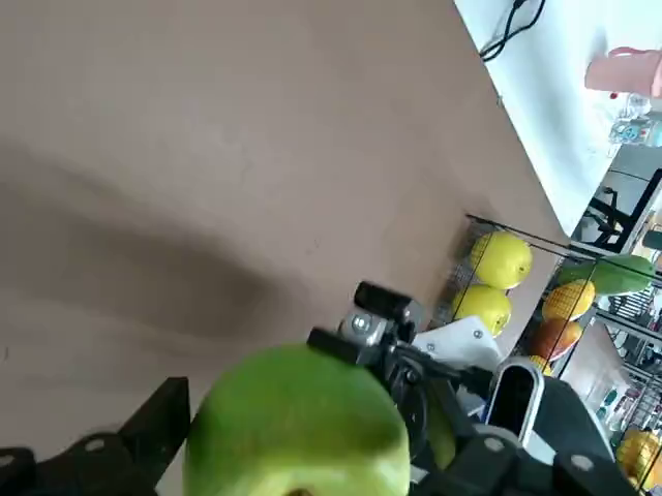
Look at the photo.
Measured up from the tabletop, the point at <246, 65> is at 0.000m.
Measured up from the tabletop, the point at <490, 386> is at 0.322m.
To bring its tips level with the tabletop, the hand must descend 0.315m.
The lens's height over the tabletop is 0.415m.
